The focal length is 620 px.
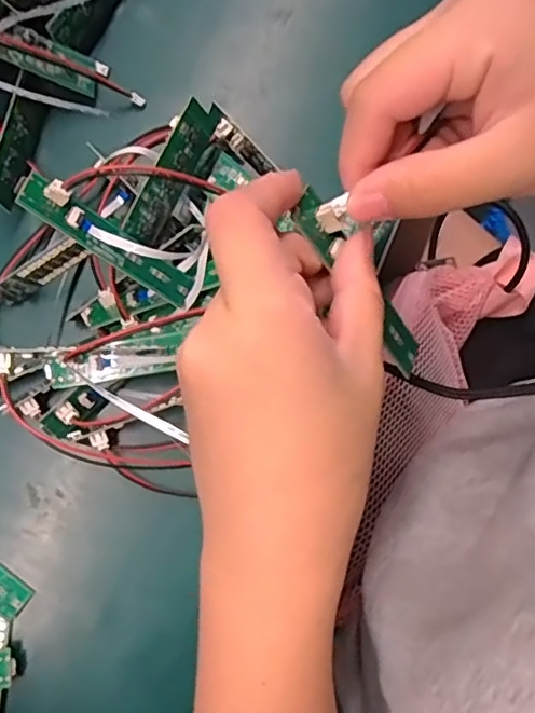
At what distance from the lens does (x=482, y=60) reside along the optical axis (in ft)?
0.57

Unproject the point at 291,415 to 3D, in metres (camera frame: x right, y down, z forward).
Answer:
(0.007, 0.016, 0.171)

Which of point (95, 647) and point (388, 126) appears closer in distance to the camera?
point (388, 126)

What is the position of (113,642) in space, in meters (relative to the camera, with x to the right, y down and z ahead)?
(-0.078, 0.144, 0.311)

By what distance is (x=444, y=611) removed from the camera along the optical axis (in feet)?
0.81

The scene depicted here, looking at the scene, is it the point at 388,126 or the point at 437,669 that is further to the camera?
the point at 437,669

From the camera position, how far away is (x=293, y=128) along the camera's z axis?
0.34m

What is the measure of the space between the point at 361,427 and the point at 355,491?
0.02 meters

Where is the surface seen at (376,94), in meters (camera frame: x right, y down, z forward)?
(0.032, -0.077, 0.185)

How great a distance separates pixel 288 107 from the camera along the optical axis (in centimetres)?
34.7

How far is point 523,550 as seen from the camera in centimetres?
24.1

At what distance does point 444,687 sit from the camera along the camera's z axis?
8.27 inches

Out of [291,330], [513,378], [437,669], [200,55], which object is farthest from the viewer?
[513,378]

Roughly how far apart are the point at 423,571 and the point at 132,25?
33.4 cm

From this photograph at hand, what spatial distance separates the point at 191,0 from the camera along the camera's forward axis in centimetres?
36.0

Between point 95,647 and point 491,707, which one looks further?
point 95,647

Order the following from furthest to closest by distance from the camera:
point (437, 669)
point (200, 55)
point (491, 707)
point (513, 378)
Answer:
point (513, 378)
point (200, 55)
point (437, 669)
point (491, 707)

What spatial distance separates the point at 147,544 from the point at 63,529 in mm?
43

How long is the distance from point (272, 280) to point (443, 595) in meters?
0.17

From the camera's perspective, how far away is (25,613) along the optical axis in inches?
11.98

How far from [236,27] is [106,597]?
321 millimetres

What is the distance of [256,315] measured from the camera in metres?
0.17

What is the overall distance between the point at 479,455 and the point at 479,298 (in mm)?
129
